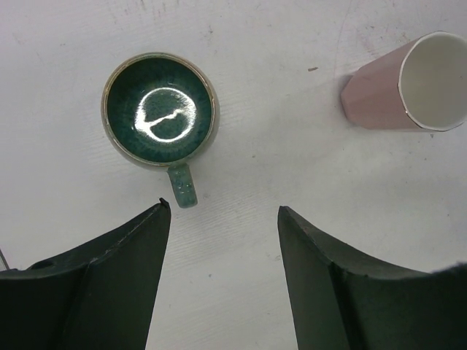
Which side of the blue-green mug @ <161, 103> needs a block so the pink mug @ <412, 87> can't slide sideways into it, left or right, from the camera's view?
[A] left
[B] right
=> [B]
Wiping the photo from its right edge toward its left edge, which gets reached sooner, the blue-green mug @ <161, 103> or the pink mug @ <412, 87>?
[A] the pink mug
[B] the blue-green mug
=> [A]
